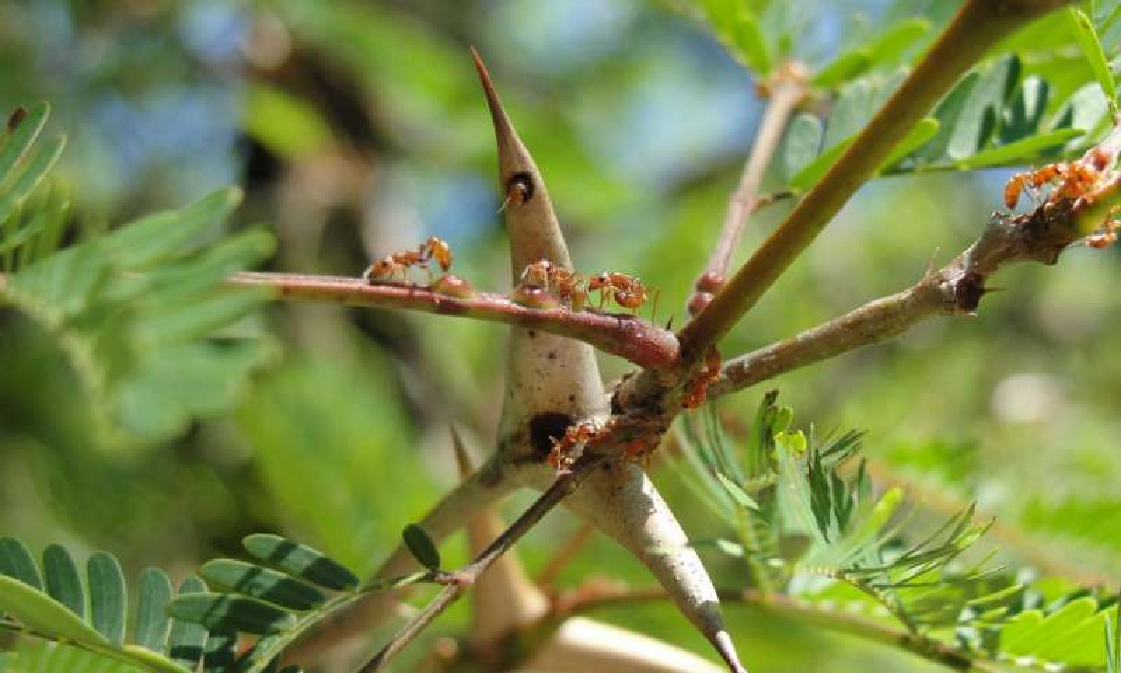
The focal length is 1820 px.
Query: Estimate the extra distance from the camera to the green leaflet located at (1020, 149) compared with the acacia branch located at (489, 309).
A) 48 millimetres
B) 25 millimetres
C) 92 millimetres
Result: B
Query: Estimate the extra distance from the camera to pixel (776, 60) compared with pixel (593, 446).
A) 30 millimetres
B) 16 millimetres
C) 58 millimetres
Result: C
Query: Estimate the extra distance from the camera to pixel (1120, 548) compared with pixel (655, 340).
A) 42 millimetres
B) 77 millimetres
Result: A
